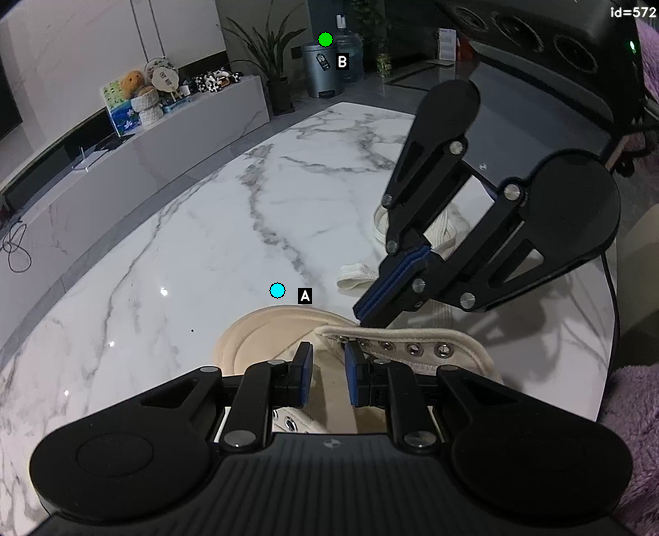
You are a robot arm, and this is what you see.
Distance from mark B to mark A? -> Approximately 233.3 centimetres.
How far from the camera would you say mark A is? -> Approximately 28.7 centimetres.
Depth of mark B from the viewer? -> Approximately 179.7 centimetres.
